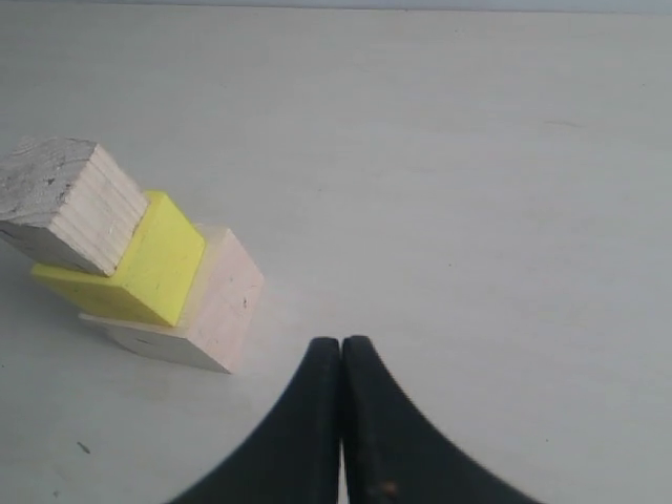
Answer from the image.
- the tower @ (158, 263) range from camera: 29.6 cm.
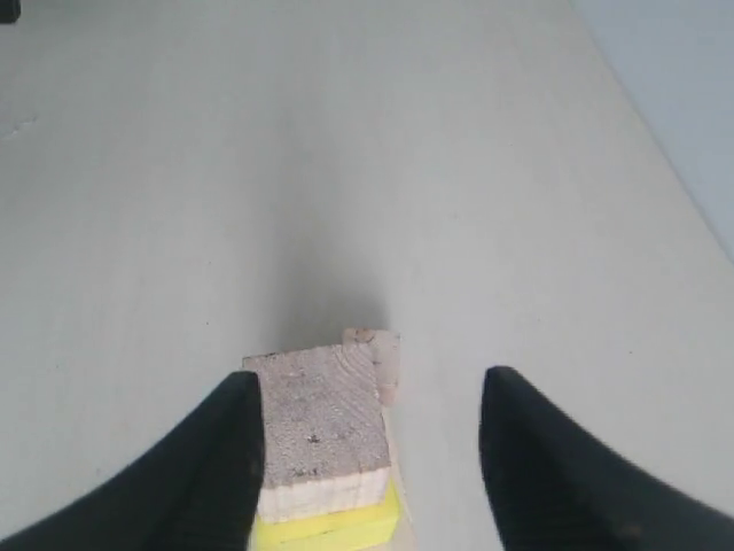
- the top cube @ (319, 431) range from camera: 19.9 cm.
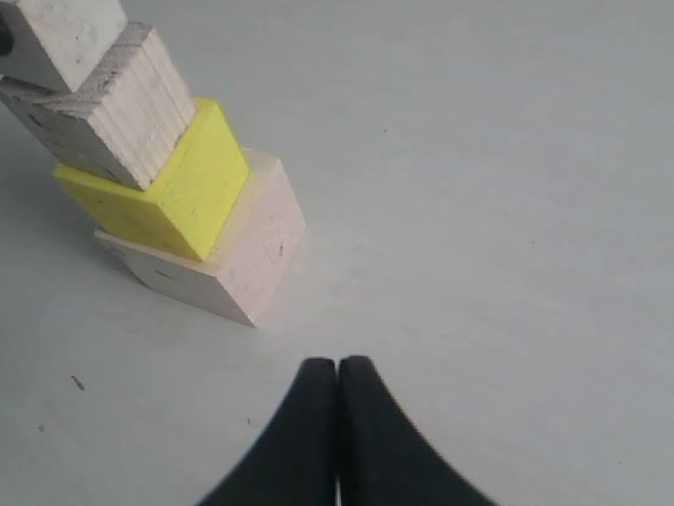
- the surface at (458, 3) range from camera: 48.6 cm.
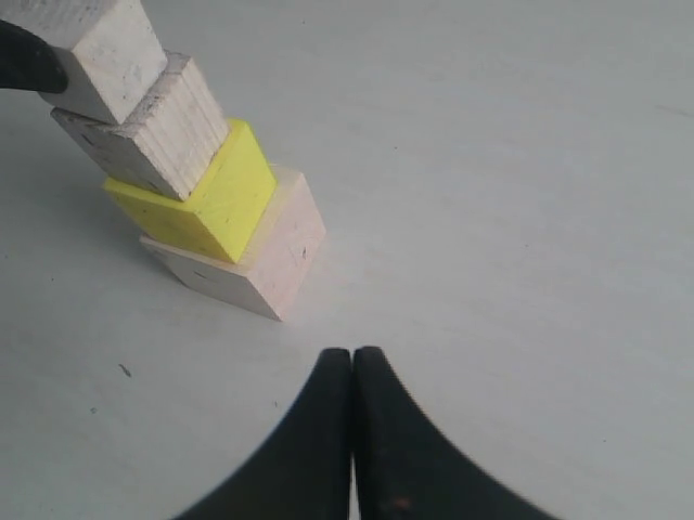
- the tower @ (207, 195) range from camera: 27.3 cm.
